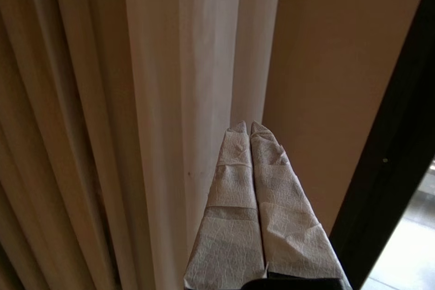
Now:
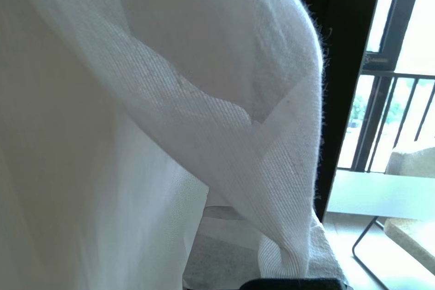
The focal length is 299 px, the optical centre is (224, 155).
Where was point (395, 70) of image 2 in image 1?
out of view
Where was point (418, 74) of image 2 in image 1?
out of view
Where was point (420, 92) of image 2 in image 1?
out of view
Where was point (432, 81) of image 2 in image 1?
out of view
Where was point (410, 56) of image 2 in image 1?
out of view
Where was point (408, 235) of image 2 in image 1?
out of view
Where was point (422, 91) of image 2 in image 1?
out of view
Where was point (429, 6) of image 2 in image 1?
out of view
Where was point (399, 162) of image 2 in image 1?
out of view
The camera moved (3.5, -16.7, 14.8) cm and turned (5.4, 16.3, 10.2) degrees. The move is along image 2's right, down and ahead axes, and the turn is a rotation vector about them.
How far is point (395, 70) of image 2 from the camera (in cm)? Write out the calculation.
Match in image 1: out of view, so can't triangulate
Estimated depth ≈ 185.7 cm
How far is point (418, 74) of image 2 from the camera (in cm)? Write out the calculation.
Match in image 1: out of view, so can't triangulate
Estimated depth ≈ 183.7 cm
